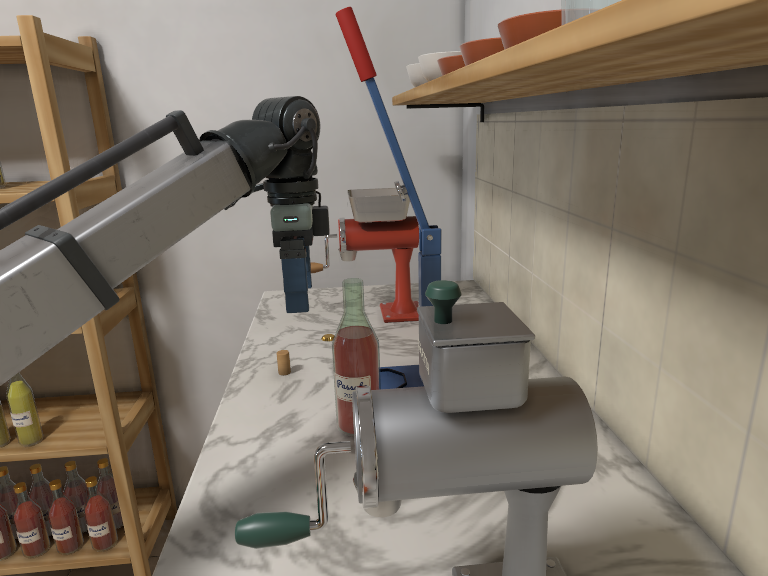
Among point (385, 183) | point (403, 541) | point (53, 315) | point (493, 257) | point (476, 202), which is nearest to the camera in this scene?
point (53, 315)

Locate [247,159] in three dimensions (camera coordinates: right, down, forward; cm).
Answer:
(-15.0, -14.1, 58.6)

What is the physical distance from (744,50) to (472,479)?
1.179ft

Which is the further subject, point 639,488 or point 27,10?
point 27,10

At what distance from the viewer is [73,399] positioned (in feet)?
5.708

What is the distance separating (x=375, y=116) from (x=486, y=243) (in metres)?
0.527

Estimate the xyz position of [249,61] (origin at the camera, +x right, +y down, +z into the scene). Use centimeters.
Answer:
(-38.6, -64.9, 152.6)

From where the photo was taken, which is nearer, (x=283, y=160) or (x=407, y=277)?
(x=283, y=160)

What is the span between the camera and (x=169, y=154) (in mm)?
1580

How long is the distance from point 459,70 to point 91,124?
1.290 meters

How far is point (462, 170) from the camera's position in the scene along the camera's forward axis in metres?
1.676

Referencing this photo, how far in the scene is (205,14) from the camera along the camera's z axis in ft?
4.858

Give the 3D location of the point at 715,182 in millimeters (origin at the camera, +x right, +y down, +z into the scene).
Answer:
(349, -111, 560)

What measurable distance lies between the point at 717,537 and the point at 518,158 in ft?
2.602

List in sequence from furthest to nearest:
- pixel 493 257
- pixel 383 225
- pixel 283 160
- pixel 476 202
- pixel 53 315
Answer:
pixel 476 202, pixel 493 257, pixel 383 225, pixel 283 160, pixel 53 315

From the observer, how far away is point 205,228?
165.3 centimetres

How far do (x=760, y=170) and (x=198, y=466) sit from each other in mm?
759

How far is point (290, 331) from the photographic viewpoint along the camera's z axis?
4.051ft

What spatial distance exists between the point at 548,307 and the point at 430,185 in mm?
765

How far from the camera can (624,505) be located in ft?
2.147

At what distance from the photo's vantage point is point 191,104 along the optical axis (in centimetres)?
154.5

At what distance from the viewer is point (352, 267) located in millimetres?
1735
